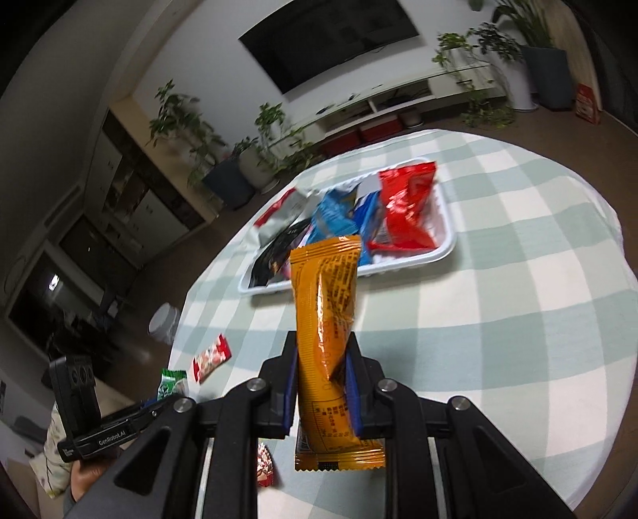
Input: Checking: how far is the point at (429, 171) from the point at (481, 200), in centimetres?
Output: The distance is about 7.0 cm.
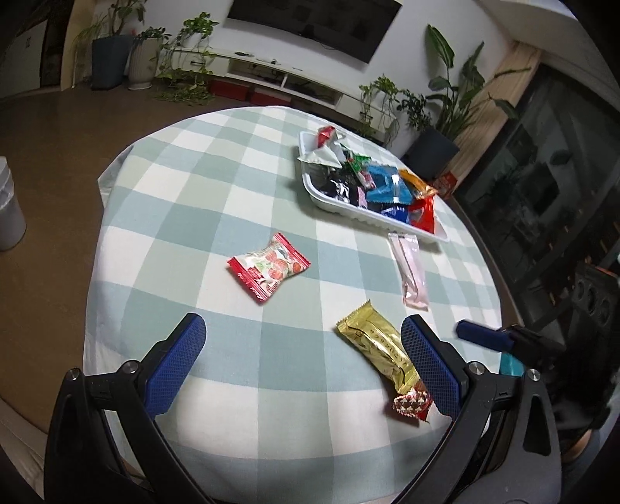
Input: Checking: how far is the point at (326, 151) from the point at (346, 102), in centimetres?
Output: The distance is about 180.2 cm.
